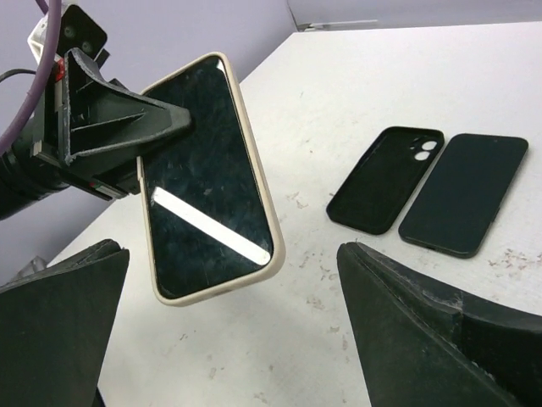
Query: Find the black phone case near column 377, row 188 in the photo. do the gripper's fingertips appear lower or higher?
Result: Lower.
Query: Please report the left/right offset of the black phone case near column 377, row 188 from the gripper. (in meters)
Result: Right 0.159 m.
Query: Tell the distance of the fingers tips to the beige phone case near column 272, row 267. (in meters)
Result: About 0.033 m.
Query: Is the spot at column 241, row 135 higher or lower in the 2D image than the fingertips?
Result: Higher.
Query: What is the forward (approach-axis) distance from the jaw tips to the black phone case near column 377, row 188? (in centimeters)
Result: About 19.5 cm.
